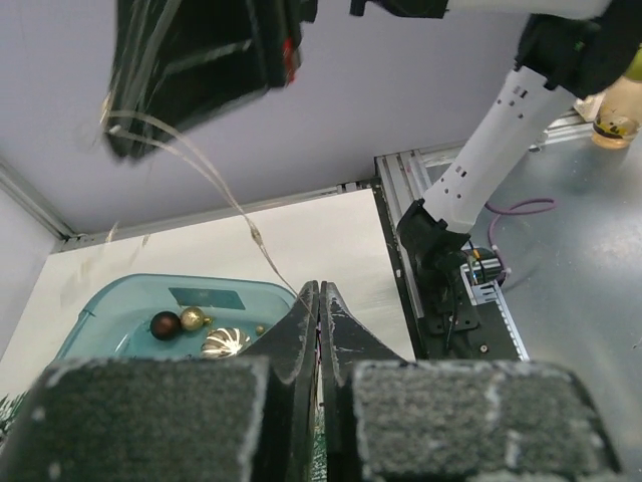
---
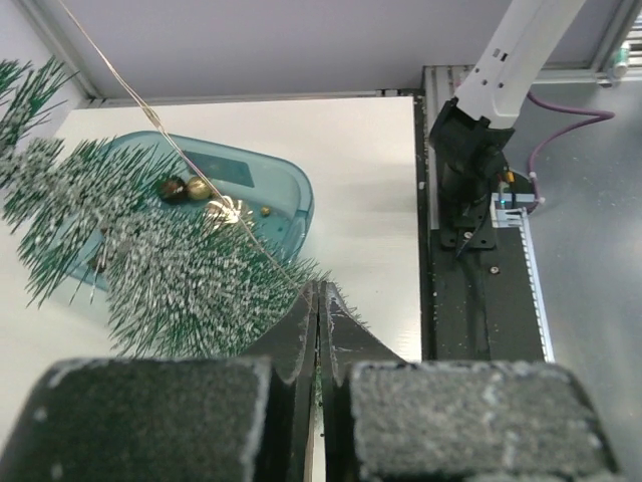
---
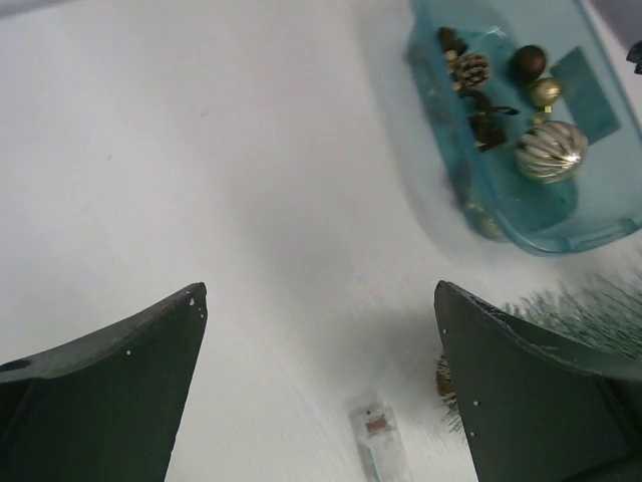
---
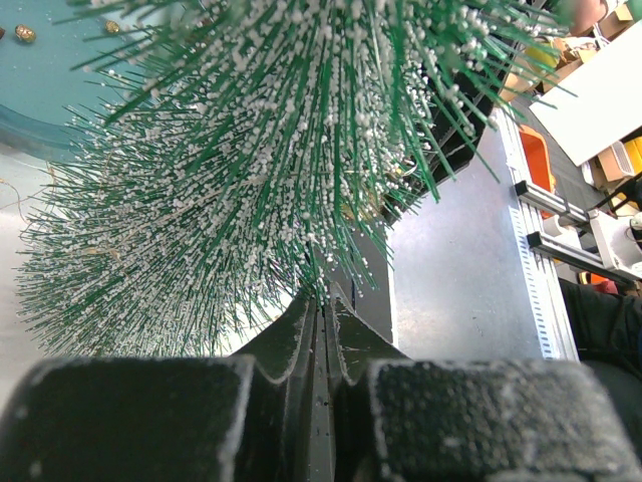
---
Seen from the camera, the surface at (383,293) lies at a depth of 52 centimetres.
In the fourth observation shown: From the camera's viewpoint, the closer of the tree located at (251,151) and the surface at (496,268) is the tree located at (251,151).
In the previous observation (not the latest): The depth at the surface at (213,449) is 34 centimetres.
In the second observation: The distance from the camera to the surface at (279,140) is 70 centimetres.
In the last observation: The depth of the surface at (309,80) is 9 centimetres.
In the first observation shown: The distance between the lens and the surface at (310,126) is 76 centimetres.
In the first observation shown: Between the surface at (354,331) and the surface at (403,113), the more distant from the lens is the surface at (403,113).
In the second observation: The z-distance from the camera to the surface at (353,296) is 51 centimetres.
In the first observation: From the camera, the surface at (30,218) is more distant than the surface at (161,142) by 68 centimetres.
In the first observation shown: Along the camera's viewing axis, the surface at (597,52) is 35 centimetres out.
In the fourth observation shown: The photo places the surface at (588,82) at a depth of 298 centimetres.
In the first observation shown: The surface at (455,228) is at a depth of 50 centimetres.
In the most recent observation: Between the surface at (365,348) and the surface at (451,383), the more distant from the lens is the surface at (365,348).
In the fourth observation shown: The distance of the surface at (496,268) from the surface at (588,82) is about 314 centimetres.
